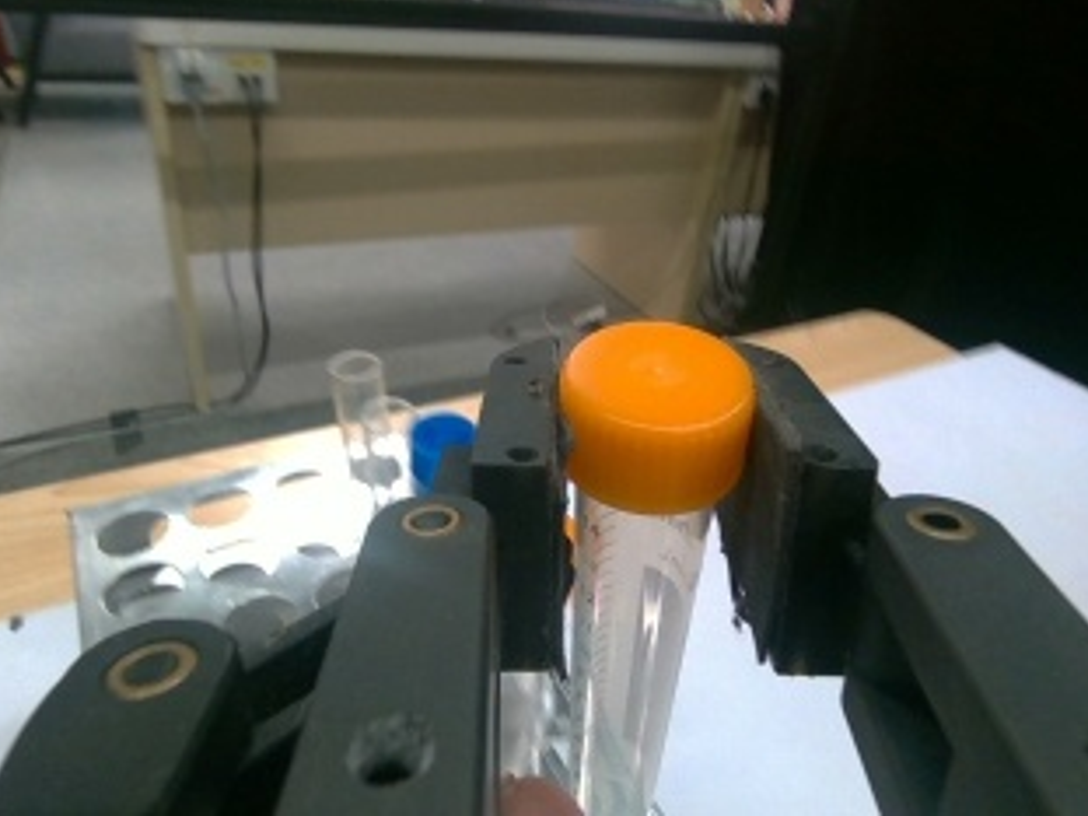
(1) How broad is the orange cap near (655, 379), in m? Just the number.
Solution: 0.022
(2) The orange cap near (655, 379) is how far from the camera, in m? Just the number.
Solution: 0.095
